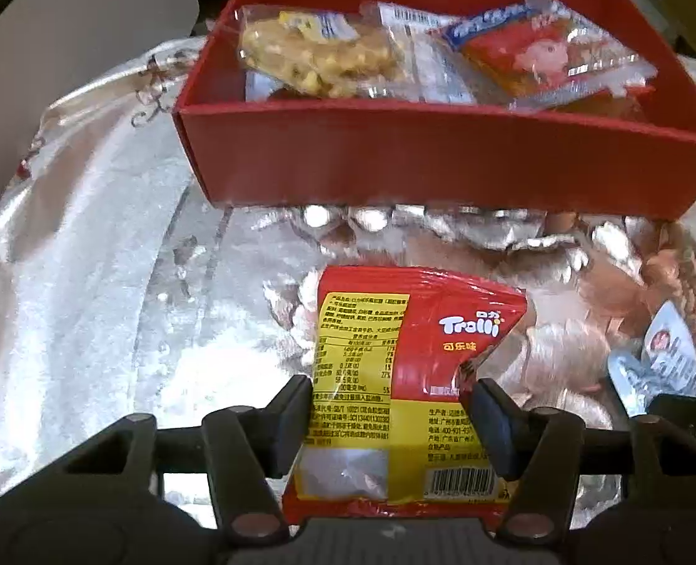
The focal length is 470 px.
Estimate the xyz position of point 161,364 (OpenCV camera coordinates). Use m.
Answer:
(-0.090, 0.039, 0.208)

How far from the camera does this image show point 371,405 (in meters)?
0.14

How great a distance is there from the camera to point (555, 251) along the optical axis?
228 mm

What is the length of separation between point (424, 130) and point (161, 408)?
17.2 centimetres

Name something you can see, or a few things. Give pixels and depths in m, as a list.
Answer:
- silvery floral tablecloth (76,282): 0.230 m
- red rectangular cardboard box (451,157): 0.207 m
- red-and-yellow Trolli candy packet (411,382): 0.141 m

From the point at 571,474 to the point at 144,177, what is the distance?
0.897 feet

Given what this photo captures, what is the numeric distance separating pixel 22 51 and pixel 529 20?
1.143ft

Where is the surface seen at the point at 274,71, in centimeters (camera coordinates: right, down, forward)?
(-3.5, -9.4, 19.2)

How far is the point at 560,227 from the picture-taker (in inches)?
9.24

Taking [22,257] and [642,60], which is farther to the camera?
[22,257]

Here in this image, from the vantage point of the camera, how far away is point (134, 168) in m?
0.27

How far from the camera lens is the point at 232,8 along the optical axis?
0.24 meters

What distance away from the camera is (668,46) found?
222 millimetres

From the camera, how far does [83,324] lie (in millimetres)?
218

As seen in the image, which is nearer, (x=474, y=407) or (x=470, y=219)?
(x=474, y=407)

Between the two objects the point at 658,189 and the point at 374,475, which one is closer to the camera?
the point at 374,475

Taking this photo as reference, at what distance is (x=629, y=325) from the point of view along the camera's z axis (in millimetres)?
207

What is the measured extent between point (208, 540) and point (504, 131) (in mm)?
191
